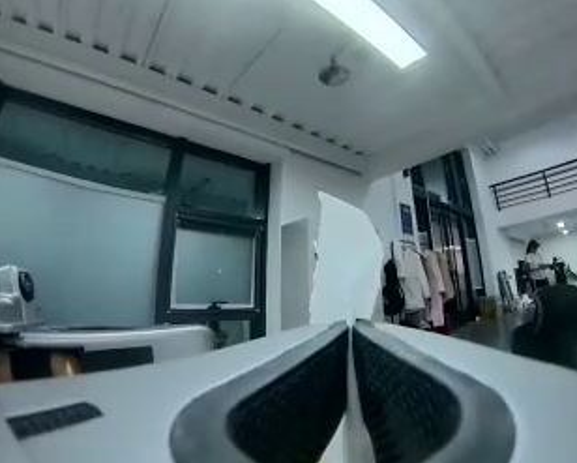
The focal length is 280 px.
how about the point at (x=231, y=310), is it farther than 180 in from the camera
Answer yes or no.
no

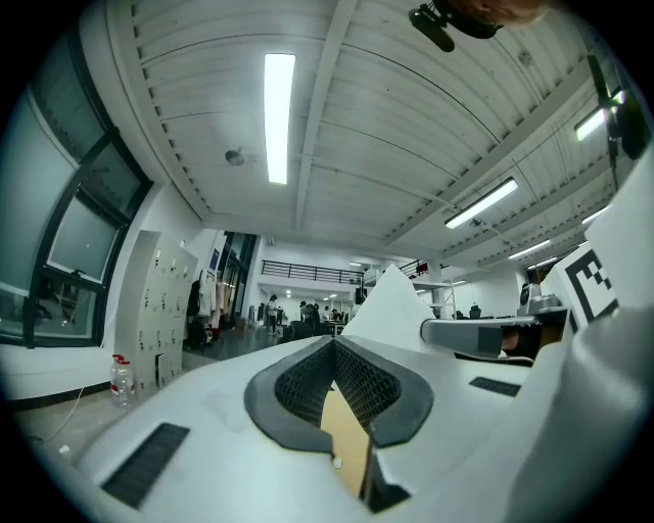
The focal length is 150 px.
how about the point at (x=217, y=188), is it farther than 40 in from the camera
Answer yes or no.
yes

